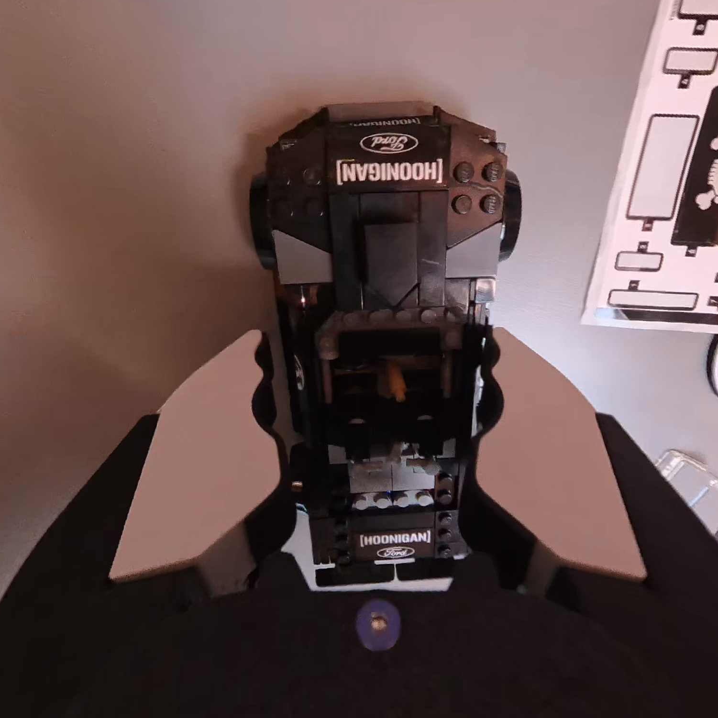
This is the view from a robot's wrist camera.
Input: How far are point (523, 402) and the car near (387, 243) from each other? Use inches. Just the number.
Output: 2.2
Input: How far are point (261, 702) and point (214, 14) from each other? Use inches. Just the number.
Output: 6.1
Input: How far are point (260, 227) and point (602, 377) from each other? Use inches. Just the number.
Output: 5.7
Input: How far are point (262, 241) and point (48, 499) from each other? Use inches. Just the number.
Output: 6.1
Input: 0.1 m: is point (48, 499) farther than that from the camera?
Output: Yes
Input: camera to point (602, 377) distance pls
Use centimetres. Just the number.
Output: 15.5
